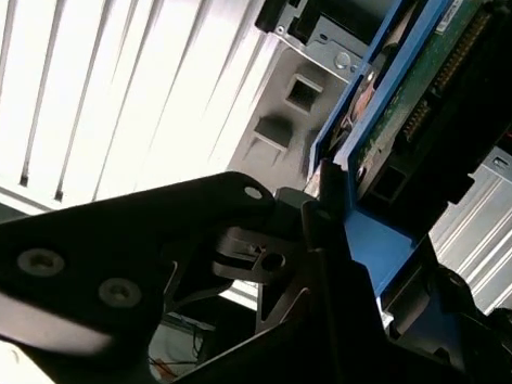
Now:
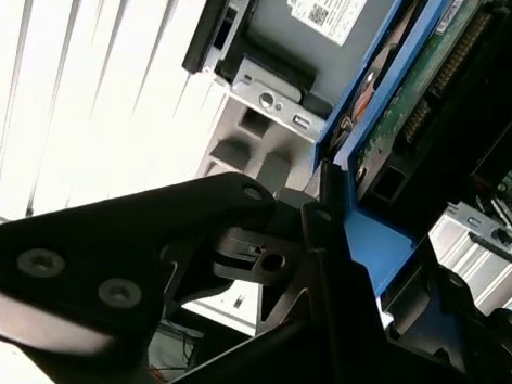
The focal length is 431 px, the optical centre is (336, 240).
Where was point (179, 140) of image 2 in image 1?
[218, 118]
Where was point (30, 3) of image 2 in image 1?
out of view
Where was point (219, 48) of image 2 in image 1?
[295, 5]
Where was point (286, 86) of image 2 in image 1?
[363, 46]
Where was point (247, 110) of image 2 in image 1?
[297, 81]
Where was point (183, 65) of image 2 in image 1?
[257, 24]
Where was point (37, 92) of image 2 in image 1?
[72, 67]
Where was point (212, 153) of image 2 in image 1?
[255, 129]
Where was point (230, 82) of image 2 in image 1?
[304, 43]
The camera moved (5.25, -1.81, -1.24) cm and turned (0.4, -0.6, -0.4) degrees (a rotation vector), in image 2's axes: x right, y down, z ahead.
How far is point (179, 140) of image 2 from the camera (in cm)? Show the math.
Same point in image 1: (218, 118)
Lens distortion: small
Without the rotation = (218, 118) rotated by (-0.4, 0.6, 0.4) degrees = (224, 121)
Disparity in x = 224 - 179 = 45 px
Pixels from centre = 224 - 336 = -112 px
Depth = (focal length · move right - pixels from centre · move ahead) / disparity = (431 · 5.25 - (-112) · (-1.24)) / 45 = (2262.75 - 138.88) / 45 = 2123.87 / 45 = 47.2 cm
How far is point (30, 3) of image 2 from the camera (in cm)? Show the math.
Same point in image 1: out of view, so can't triangulate
Estimated depth ≈ 40.3 cm
